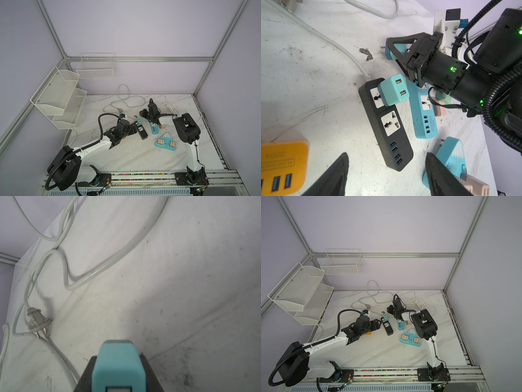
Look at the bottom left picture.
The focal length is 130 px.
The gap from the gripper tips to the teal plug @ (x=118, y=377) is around 0.036 meters.
